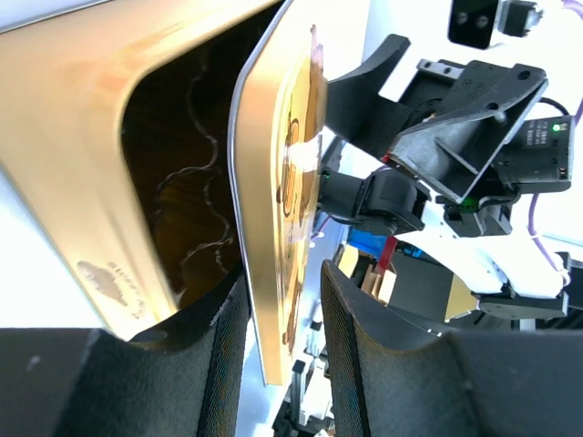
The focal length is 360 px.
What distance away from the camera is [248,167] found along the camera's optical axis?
9.1 centimetres

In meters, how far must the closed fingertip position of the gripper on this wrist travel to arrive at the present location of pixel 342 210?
0.366

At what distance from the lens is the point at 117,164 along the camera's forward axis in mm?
92

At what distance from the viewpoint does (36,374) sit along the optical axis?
0.031 meters

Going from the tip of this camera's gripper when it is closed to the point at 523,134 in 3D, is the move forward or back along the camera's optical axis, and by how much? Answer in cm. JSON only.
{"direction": "forward", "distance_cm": 15.7}

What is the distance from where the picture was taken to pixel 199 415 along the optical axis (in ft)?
0.220

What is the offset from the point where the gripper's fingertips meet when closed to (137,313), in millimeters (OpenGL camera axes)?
(-66, -24, -10)

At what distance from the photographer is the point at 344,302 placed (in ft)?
0.308

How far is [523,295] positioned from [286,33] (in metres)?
0.551

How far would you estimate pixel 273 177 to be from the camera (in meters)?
0.093

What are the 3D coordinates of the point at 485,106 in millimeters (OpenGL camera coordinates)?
(128, 75, -234)

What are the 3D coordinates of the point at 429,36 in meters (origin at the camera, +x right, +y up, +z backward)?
(0.238, 0.319, -0.615)

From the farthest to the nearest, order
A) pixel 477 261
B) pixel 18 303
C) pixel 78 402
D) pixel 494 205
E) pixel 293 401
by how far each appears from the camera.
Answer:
pixel 293 401 → pixel 477 261 → pixel 494 205 → pixel 18 303 → pixel 78 402

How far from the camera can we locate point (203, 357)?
0.061 meters

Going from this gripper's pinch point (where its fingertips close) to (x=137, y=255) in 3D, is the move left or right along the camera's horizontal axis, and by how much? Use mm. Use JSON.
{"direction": "left", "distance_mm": 50}

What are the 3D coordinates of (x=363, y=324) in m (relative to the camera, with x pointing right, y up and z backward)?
(0.016, -0.023, -0.078)

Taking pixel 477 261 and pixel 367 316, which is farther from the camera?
pixel 477 261

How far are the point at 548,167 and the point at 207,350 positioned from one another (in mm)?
341

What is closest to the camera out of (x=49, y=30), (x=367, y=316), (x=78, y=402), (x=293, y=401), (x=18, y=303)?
(x=78, y=402)

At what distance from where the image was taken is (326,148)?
54.0cm

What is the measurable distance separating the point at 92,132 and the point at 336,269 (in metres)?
0.086

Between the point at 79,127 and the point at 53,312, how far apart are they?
10.5 centimetres

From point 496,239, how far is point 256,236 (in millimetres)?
435

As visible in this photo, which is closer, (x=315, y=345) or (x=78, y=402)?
(x=78, y=402)

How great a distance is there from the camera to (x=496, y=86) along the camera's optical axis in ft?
0.790

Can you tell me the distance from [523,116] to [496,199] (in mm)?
139

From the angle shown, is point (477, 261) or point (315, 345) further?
point (315, 345)
